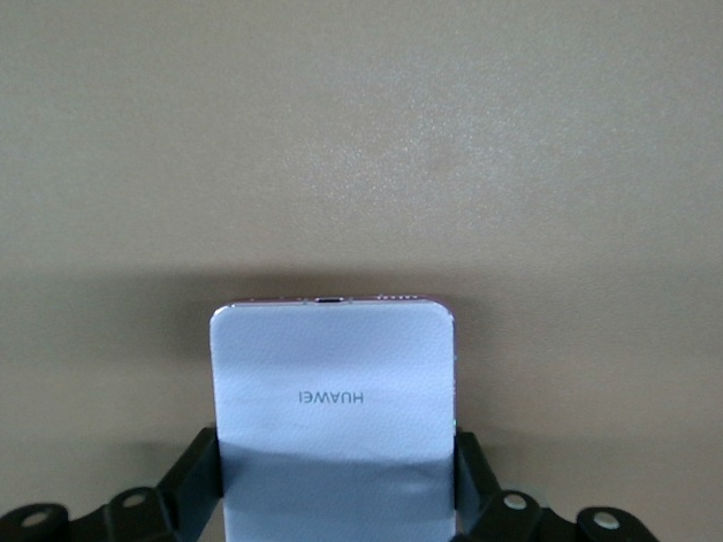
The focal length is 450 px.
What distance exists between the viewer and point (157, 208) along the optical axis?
0.14 metres

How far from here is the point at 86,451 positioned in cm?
15.1

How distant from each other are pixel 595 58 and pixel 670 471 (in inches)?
5.49

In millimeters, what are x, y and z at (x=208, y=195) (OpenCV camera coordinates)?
(-49, -24, 143)

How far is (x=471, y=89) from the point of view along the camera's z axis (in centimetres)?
13.9

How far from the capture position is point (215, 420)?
13.6cm

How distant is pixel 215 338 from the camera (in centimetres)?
13.2

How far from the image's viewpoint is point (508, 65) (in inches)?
5.43

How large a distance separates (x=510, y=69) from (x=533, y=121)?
0.69 inches

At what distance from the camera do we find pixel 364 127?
140 millimetres

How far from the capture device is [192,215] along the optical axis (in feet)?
0.47

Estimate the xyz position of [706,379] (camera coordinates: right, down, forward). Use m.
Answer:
(0.116, 0.036, 0.147)

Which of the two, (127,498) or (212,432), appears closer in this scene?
(127,498)

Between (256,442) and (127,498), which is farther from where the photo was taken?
(256,442)

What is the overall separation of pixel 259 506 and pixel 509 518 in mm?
77

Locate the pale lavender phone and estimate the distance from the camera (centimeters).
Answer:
[334, 399], 13.2 centimeters

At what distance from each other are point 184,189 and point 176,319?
1.66 inches
